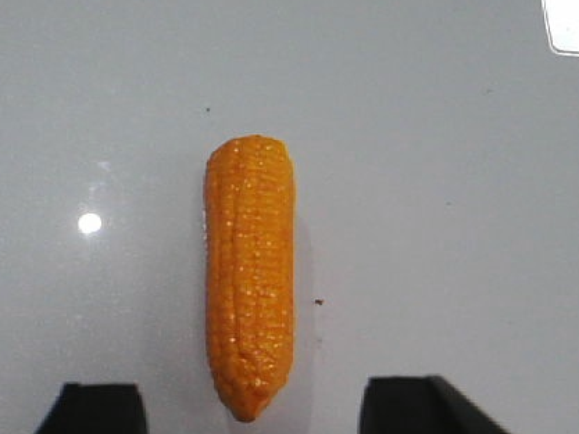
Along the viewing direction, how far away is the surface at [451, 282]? 35 cm.
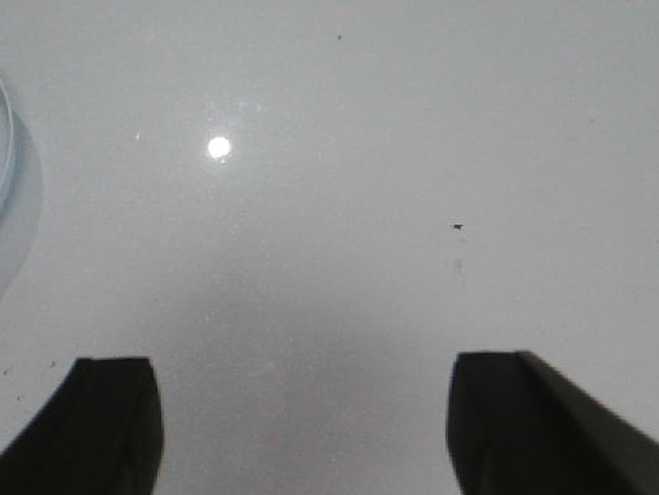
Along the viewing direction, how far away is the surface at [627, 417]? 30 cm.
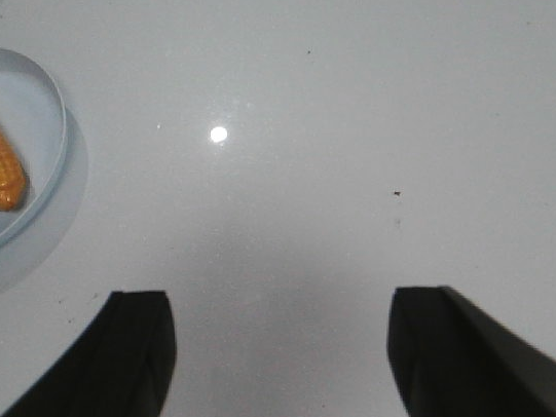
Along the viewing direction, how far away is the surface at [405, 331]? 10 cm.
